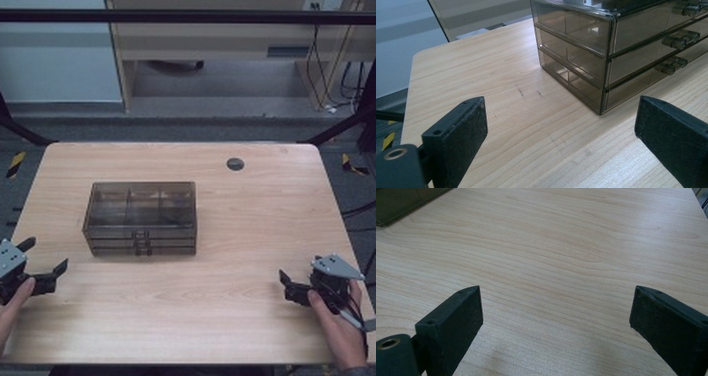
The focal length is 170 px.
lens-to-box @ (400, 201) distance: 20.2 cm
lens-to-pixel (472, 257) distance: 16.7 cm
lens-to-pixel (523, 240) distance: 18.6 cm
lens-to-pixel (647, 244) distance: 18.6 cm
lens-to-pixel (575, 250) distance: 17.7 cm
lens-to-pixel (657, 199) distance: 26.1 cm
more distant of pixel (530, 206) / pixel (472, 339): pixel (530, 206)
